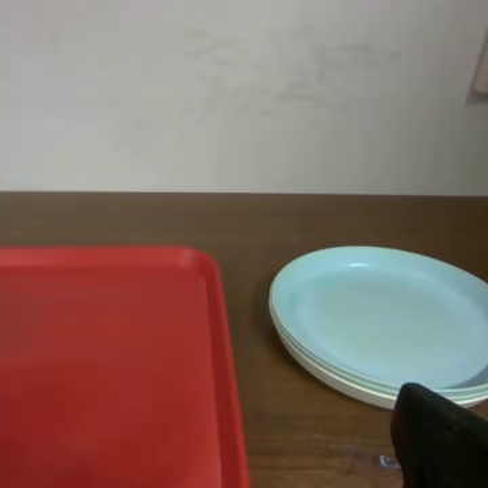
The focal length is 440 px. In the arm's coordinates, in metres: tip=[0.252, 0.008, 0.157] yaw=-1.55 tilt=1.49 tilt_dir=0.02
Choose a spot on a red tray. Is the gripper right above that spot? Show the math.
Red tray: pixel (80, 332)
Where the gripper would land: below the image
Error right in the image ~ -0.086 m
Error up in the image ~ 0.215 m
Image right, in the arm's axes = (cos(yaw), sin(yaw)) = (cos(-1.55), sin(-1.55)) = (0.021, -1.000)
Image up, in the arm's axes = (-sin(yaw), cos(yaw)) = (1.000, 0.021)
Move = error right * image right + error up * image up = -0.086 * (0.021, -1.000) + 0.215 * (1.000, 0.021) = (0.213, 0.091) m
Target = tip + move = (0.252, 0.008) + (0.213, 0.091) = (0.465, 0.099) m
Length of the move = sqrt(0.213**2 + 0.091**2) = 0.232 m
Lined up (within 0.02 m)? 0.232 >= 0.02, so no
